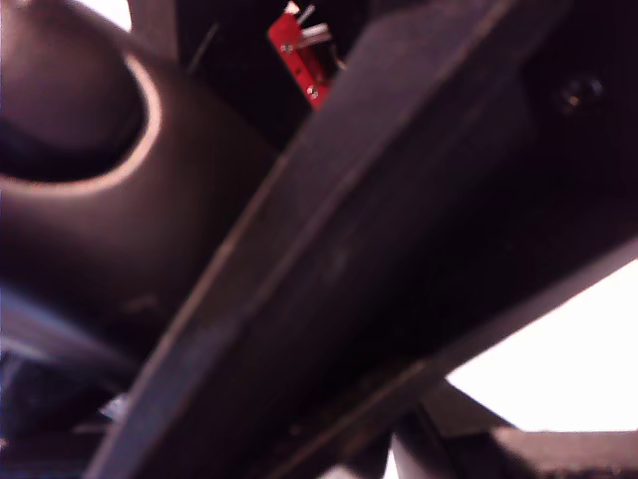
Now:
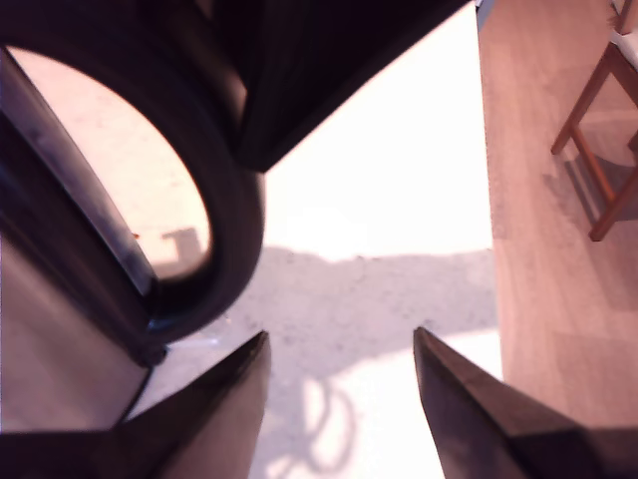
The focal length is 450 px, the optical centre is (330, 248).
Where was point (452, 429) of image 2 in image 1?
on the gripper
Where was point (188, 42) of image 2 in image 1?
moved
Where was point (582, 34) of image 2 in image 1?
out of view
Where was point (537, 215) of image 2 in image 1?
out of view
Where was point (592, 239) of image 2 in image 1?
out of view
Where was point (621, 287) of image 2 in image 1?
out of view
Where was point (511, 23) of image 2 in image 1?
out of view
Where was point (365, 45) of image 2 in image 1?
moved
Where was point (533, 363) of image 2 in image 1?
out of view
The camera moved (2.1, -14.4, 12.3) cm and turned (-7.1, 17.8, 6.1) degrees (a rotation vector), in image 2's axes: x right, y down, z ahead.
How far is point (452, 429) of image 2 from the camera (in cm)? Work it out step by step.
In image 1: it moves with the camera, so can't triangulate
Estimated depth ≈ 8.8 cm
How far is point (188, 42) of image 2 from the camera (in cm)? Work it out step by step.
In image 1: it moved, so can't triangulate
Estimated depth ≈ 10.9 cm
